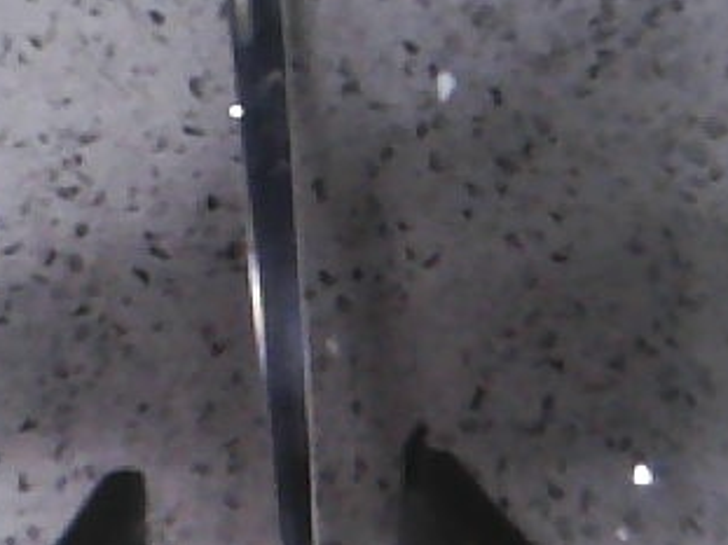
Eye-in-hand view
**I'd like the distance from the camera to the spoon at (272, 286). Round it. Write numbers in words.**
Fifteen centimetres

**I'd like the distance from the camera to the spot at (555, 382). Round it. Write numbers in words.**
Sixteen centimetres

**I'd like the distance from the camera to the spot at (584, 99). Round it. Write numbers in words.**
Fifteen centimetres

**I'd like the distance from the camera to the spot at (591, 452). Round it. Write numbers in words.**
Sixteen centimetres

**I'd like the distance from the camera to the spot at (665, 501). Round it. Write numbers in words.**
Seventeen centimetres

